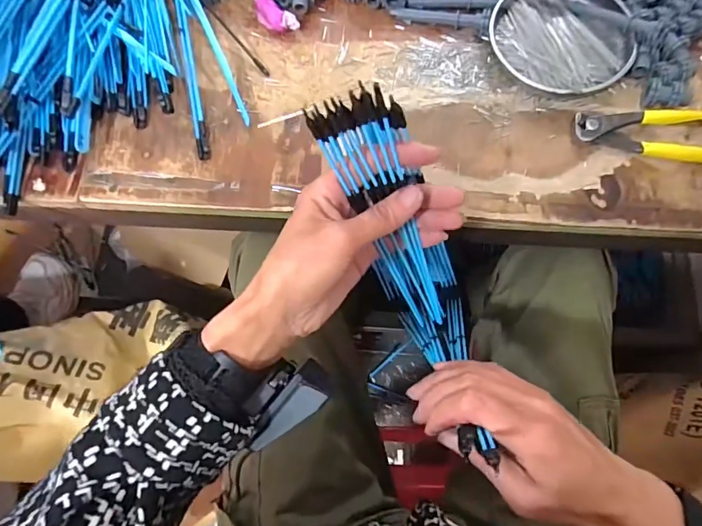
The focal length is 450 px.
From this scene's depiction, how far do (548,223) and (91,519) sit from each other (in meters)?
0.371

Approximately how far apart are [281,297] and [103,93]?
285mm

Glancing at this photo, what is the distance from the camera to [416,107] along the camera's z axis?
418 millimetres

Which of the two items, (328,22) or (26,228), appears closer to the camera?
(328,22)

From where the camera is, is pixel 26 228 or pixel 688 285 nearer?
pixel 688 285

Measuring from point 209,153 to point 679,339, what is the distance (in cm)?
105.3

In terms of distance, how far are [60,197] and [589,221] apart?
0.455 meters

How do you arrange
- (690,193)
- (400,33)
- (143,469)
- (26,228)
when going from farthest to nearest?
1. (26,228)
2. (400,33)
3. (690,193)
4. (143,469)

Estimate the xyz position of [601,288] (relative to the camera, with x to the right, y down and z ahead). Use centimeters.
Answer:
(24.3, 2.5, 41.8)

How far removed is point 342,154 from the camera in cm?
28.0

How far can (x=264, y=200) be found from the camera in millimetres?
398

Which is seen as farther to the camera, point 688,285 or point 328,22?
point 688,285

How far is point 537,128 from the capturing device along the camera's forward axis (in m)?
0.402

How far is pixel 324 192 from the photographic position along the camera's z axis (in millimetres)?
290

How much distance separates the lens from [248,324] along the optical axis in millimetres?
272

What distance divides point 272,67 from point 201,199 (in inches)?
5.72

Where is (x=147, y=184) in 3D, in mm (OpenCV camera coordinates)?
(-176, -68, 413)

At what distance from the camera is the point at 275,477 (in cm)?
41.9

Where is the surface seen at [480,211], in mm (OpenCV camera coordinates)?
(110, -43, 376)

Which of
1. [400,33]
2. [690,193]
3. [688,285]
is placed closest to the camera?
[690,193]

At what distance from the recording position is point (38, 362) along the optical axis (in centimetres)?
67.2

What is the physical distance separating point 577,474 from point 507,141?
0.276 metres

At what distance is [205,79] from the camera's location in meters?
0.445
